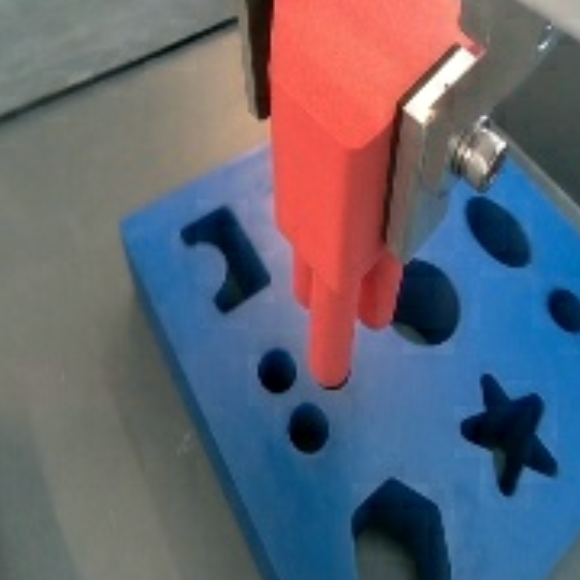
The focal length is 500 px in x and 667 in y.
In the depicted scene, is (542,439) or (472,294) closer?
(542,439)

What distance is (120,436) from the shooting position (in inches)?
11.11

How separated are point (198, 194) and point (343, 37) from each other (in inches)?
7.38

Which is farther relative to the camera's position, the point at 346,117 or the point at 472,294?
the point at 472,294

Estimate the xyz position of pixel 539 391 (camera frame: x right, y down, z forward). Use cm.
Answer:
(12.5, 3.8, 24.7)

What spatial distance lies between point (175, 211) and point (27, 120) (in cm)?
18.2

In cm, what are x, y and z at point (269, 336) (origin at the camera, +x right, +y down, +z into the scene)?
(-1.0, 1.7, 25.5)

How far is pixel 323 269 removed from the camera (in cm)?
14.1

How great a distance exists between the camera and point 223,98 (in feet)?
1.351

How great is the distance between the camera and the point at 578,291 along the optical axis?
0.903 feet

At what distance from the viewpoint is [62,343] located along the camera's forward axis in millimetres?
307

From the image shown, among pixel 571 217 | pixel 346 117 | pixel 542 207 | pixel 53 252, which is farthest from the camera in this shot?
pixel 571 217

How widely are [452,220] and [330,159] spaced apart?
0.200 meters

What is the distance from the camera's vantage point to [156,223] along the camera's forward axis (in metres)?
0.284

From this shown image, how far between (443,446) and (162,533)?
143mm

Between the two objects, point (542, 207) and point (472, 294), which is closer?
point (472, 294)

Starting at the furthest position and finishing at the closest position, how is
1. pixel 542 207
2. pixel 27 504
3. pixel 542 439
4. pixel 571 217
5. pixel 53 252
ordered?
pixel 571 217 → pixel 53 252 → pixel 542 207 → pixel 27 504 → pixel 542 439

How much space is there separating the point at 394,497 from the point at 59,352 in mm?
201

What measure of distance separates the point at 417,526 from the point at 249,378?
0.095 meters

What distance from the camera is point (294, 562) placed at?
8.22 inches

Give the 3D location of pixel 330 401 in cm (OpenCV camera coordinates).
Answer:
(1.9, 3.9, 24.0)

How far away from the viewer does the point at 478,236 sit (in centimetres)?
32.2

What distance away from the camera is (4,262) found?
1.084 ft
